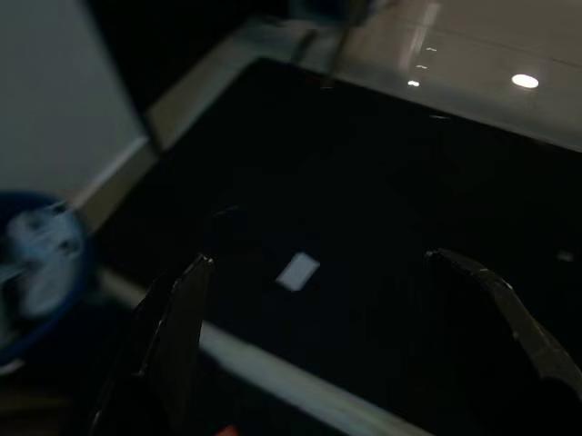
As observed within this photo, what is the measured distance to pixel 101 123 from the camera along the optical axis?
87.3cm

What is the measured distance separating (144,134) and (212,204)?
0.874 feet

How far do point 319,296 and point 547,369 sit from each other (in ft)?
2.67

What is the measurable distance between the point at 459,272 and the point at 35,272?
0.69 metres

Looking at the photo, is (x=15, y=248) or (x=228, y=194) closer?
(x=15, y=248)

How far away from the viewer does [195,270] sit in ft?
0.31

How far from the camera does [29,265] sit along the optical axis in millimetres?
609

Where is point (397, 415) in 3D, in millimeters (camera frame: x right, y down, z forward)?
(205, 394, 740)

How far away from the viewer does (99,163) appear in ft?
2.99

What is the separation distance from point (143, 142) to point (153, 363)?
103.9 centimetres

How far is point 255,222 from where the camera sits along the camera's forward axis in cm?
96.5

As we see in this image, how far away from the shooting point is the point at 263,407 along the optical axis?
75.0cm

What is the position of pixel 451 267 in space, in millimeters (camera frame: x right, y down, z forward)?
(40, 13, 95)

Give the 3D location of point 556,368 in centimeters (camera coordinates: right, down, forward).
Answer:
(4.5, 2.6, 6.5)

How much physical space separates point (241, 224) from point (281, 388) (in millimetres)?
402

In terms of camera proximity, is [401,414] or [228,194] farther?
[228,194]

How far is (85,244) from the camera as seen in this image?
1.999 feet

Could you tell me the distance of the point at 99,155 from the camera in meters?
0.90

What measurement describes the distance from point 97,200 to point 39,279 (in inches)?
14.86

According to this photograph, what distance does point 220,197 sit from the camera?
3.304ft

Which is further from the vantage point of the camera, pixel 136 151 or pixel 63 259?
pixel 136 151
